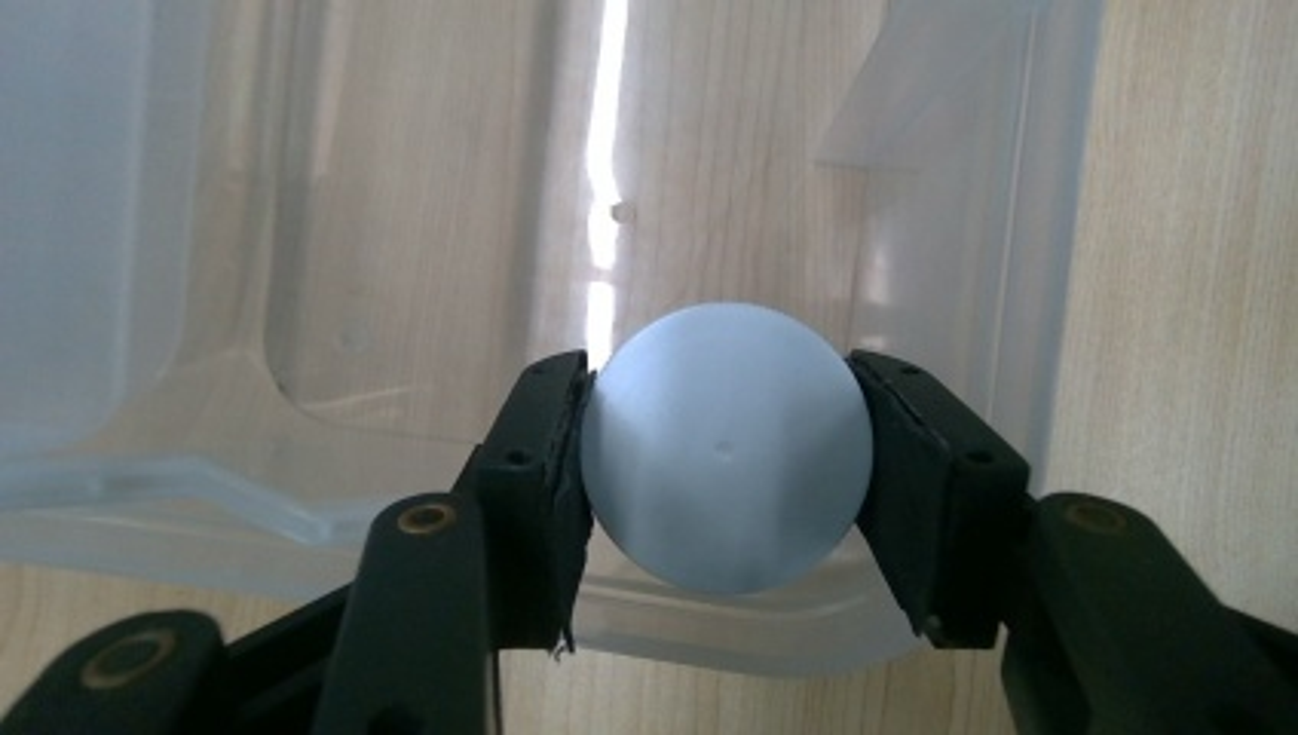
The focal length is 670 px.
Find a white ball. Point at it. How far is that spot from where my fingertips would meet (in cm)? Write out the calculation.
Where the fingertips would meet: at (706, 412), depth ≈ 11.4 cm
White ball: at (727, 439), depth ≈ 8.8 cm
Forward = object depth - fingertip depth = 8.8 - 11.4 = -2.6 cm
Right of the fingertips ≈ 0.1 cm
Down from the fingertips ≈ 0.2 cm
Total distance = √(forward² + right² + down²) = √((-2.6)² + 0.1² + 0.2²) = 2.6 cm
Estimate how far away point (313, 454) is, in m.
0.21
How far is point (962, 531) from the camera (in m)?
0.07
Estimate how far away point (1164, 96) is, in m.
0.18
